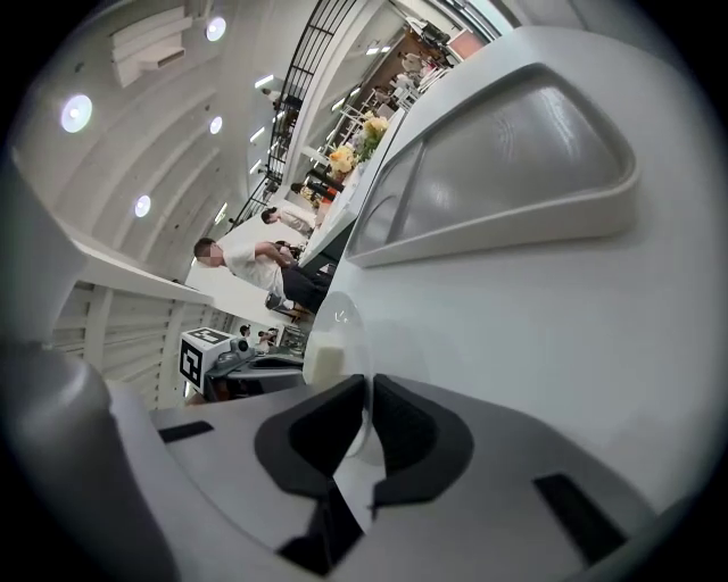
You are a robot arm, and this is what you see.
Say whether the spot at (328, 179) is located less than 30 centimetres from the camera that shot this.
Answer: no
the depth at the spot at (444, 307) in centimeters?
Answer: 12.5
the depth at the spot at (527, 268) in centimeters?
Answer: 7.9
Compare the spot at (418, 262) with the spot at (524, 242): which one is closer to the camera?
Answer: spot at (524, 242)
